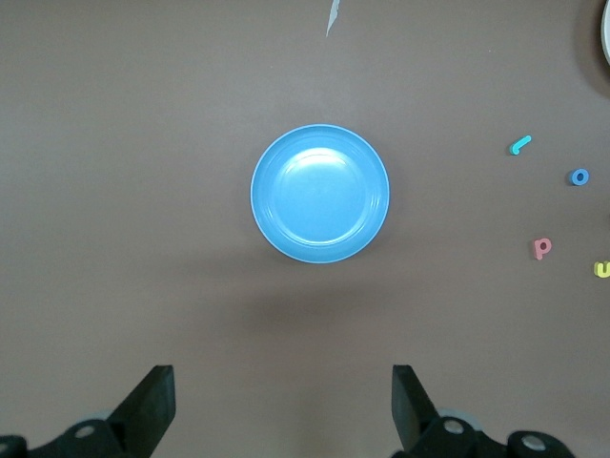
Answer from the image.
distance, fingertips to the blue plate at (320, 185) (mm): 398
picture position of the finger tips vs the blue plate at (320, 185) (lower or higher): lower
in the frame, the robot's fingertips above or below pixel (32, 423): above
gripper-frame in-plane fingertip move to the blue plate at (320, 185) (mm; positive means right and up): [28, 98]
